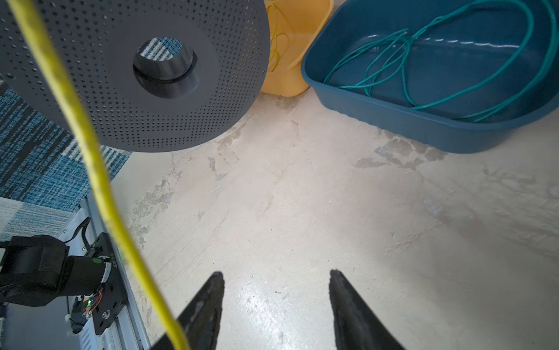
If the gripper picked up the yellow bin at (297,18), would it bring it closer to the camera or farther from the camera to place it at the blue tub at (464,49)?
closer
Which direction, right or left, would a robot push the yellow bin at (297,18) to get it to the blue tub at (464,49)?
right
